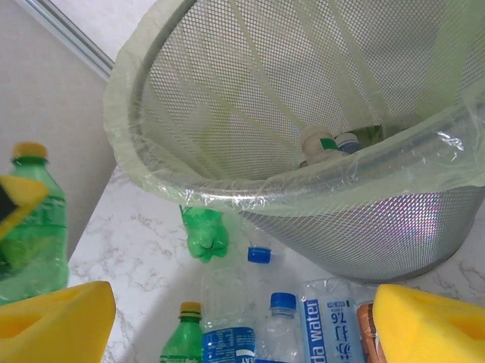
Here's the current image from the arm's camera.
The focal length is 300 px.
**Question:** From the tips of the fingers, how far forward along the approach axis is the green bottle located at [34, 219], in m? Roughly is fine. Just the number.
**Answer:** 0.15

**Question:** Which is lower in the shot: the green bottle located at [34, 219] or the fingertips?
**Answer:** the fingertips

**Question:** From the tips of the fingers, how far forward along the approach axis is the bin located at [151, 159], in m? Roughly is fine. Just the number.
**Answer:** 0.09

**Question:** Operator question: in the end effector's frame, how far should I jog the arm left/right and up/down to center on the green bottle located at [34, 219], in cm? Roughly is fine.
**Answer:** 19 to the left, 7 down

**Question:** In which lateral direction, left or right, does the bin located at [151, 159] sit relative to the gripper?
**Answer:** left

